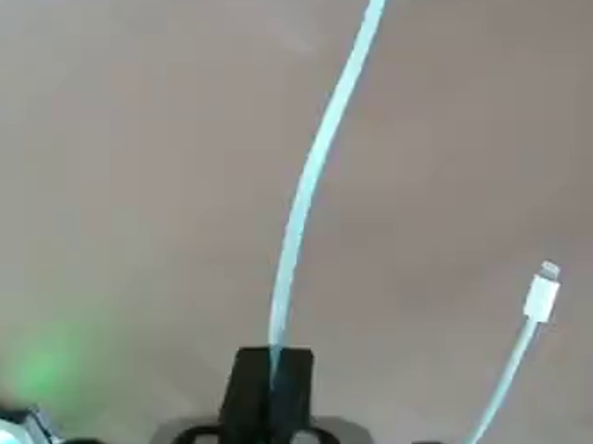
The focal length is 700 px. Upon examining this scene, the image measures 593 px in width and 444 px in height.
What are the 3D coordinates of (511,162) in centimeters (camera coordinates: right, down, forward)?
(12.5, -3.5, 40.0)

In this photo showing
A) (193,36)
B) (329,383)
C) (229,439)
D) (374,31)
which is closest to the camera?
(229,439)

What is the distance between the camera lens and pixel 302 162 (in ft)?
1.408

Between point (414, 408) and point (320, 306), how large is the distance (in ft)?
0.334

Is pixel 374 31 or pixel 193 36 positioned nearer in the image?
pixel 374 31

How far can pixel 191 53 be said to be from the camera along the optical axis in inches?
16.20

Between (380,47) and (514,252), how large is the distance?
151 mm

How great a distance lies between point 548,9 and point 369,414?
0.301m

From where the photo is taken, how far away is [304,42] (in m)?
0.394

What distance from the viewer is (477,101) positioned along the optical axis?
0.388 m

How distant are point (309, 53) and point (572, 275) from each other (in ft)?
0.686

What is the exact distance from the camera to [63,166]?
467 millimetres

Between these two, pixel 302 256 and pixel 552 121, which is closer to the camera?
pixel 552 121

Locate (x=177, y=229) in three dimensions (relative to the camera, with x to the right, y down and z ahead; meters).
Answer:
(-0.079, 0.004, 0.470)

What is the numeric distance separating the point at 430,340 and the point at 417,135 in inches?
5.69

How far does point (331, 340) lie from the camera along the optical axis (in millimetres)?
485

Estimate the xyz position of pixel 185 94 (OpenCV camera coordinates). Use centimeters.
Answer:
(-6.7, -7.9, 42.4)

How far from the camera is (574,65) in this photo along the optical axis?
0.368 meters

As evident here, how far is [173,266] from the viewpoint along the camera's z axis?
1.592 ft

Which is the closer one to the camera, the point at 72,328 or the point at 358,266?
the point at 358,266

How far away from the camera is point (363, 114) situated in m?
0.406

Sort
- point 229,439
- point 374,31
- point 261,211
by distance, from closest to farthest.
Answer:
point 229,439, point 374,31, point 261,211

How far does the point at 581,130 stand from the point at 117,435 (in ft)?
1.371
